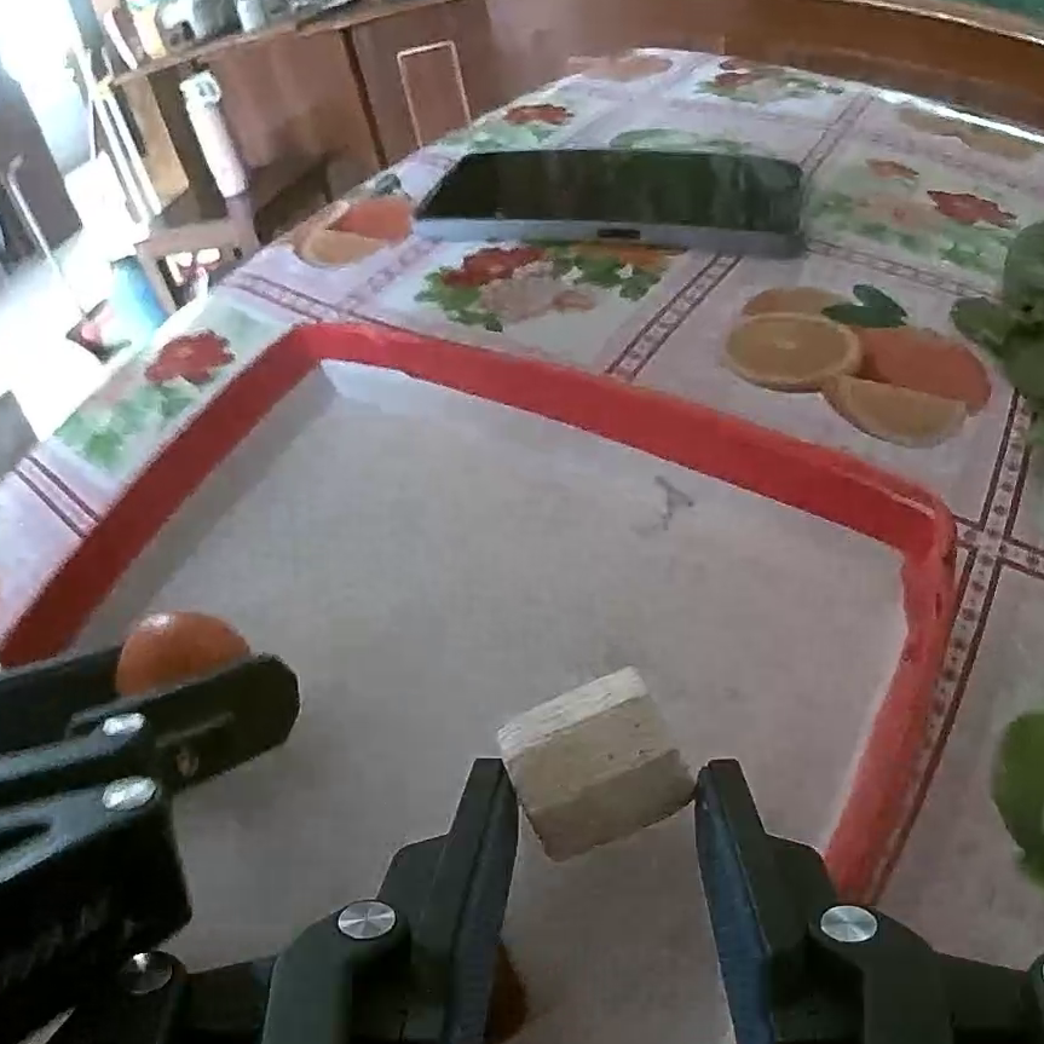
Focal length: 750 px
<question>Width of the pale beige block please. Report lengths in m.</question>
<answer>0.025m</answer>
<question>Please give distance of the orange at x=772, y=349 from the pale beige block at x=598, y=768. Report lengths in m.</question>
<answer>0.166m</answer>
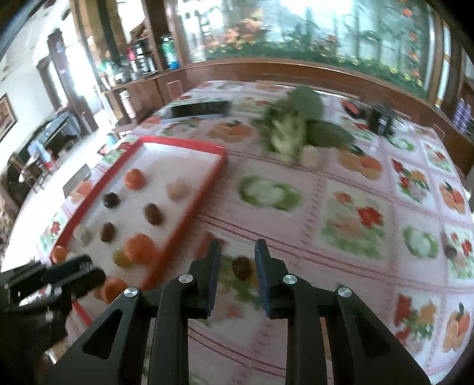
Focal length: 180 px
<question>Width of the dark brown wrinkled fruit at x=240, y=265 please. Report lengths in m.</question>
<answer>0.019m</answer>
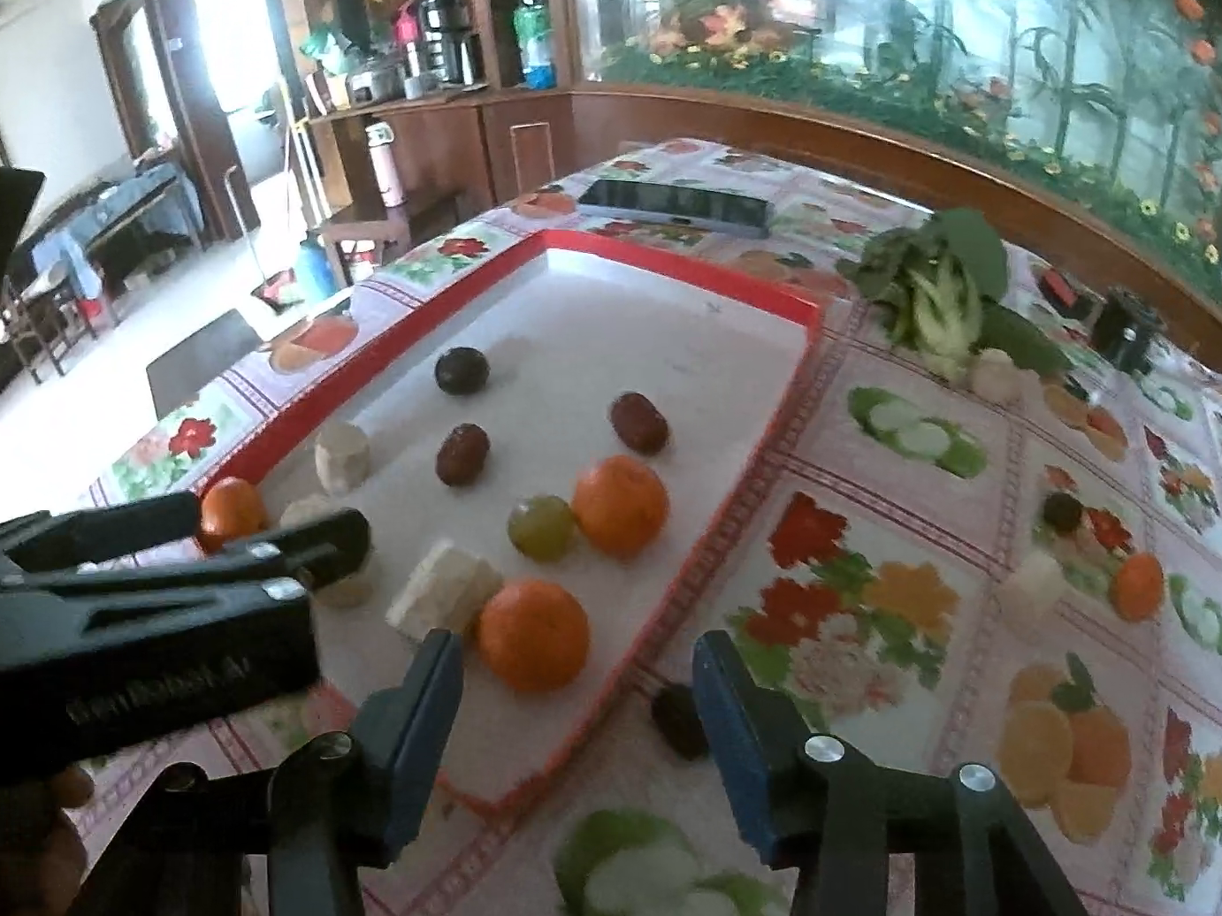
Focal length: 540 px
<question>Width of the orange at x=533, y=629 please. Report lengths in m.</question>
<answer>0.036m</answer>
